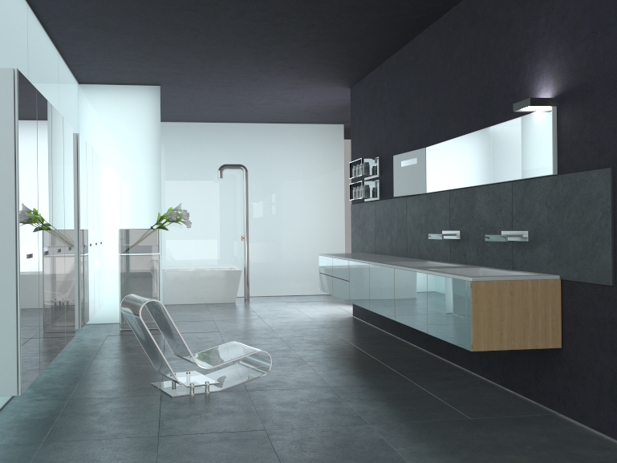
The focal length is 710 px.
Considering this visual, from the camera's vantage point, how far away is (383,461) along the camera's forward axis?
14.7 ft

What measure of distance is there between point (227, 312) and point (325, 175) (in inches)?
178

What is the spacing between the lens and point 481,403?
597 centimetres

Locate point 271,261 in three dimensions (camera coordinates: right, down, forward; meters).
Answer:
(-0.81, 0.66, 15.48)

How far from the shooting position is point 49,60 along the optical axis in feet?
27.5

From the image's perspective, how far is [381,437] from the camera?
4994mm

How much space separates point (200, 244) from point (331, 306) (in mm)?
3436

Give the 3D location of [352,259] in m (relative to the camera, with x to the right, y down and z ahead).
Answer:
(0.55, 0.35, 8.87)

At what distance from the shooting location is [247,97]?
12.5 m

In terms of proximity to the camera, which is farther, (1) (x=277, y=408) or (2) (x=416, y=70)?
(2) (x=416, y=70)

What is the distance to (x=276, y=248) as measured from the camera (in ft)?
50.9

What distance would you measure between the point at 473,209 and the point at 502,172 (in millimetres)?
737

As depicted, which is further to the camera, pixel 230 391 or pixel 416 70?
pixel 416 70

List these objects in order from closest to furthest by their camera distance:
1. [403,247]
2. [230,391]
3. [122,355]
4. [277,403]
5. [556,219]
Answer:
[556,219], [277,403], [230,391], [122,355], [403,247]

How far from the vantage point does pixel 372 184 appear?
10265mm

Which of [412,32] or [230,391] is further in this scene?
[412,32]

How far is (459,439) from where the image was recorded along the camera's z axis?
4954 mm

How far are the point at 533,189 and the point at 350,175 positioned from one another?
17.0ft

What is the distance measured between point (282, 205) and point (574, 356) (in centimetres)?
1057

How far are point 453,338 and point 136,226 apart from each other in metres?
6.76

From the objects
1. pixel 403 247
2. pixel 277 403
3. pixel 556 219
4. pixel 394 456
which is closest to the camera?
pixel 394 456

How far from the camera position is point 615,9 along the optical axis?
485cm

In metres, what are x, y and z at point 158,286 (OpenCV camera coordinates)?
(-2.23, 0.82, 10.49)
